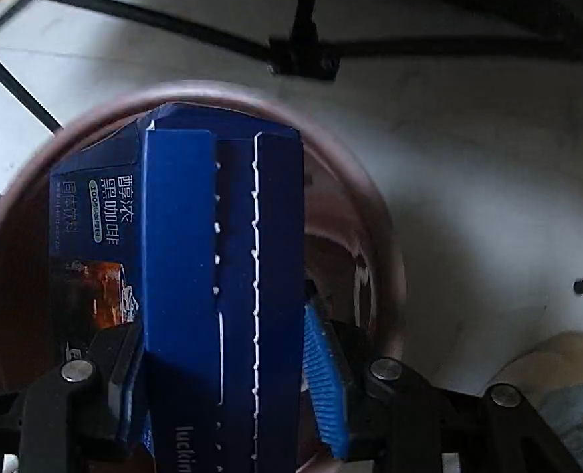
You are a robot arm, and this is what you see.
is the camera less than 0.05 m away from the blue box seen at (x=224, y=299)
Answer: no
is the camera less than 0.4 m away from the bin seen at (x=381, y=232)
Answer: yes
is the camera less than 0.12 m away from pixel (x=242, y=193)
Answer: yes
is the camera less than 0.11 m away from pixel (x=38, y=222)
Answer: no
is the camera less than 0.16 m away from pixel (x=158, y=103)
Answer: no
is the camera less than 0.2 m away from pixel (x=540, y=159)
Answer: no
